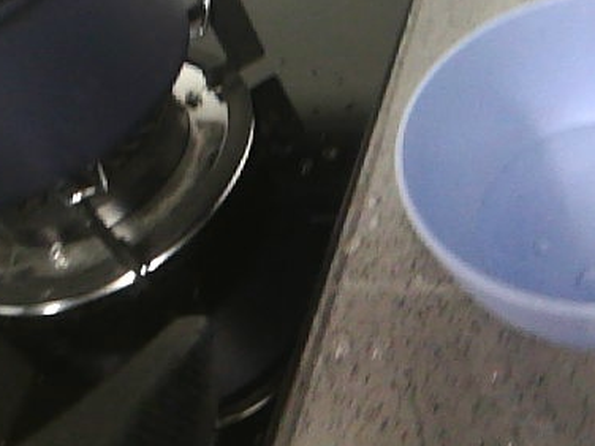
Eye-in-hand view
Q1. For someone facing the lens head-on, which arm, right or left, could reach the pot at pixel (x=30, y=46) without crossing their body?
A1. right

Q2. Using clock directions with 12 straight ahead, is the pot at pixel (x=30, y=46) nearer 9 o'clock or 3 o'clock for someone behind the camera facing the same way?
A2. 9 o'clock

